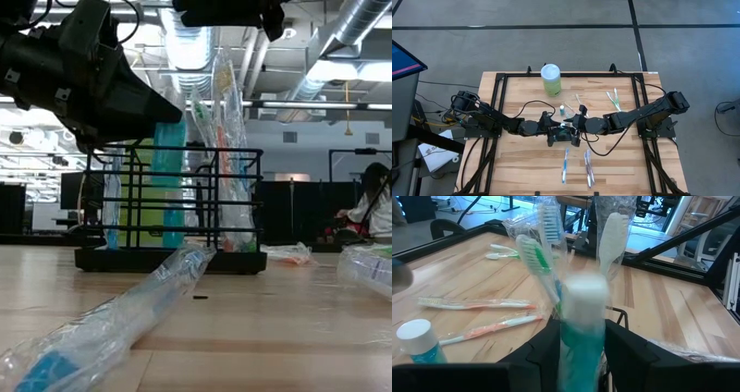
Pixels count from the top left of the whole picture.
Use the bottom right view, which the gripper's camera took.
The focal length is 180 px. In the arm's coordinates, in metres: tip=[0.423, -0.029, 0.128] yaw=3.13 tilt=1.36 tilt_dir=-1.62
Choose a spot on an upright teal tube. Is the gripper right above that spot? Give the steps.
Upright teal tube: pixel (581, 338)
Going straight down, the gripper lands at: (583, 326)
Gap right in the picture ≈ -0.003 m
Gap up in the picture ≈ -0.014 m
Picture right, in the arm's axes = (cos(yaw), sin(yaw)) = (cos(3.13), sin(3.13)) = (-1.000, 0.012)
Picture up, in the arm's axes = (-sin(yaw), cos(yaw)) = (-0.012, -1.000)
Move = gap right × picture right + gap up × picture up = -0.003 × (-1.000, 0.012) + (-0.014) × (-0.012, -1.000) = (0.003, 0.014) m
Goal = tip + move = (0.423, -0.029) + (0.003, 0.014) = (0.426, -0.015) m
Distance to move = √(0.003² + 0.014²) = 0.014 m
Lined up (within 0.02 m)? 0.014 < 0.02, so yes
